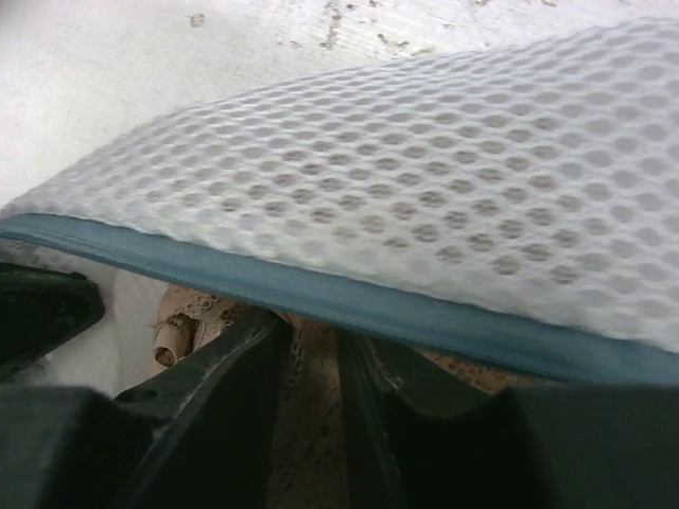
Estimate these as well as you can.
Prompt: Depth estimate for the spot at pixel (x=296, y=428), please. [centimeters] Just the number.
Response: 12.7

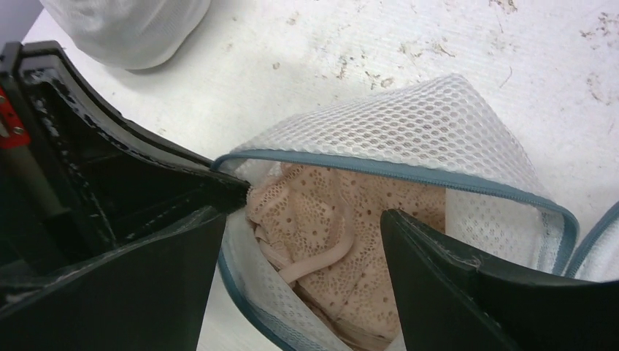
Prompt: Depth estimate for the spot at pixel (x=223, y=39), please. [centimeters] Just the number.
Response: 31.0

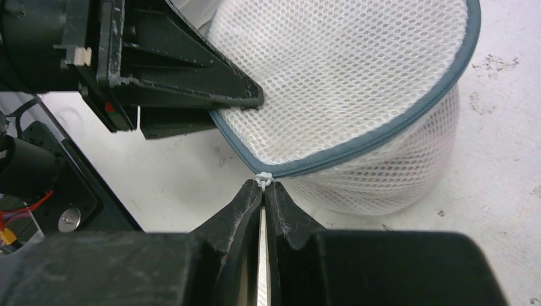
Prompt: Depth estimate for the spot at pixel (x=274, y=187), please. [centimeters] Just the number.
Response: 12.8

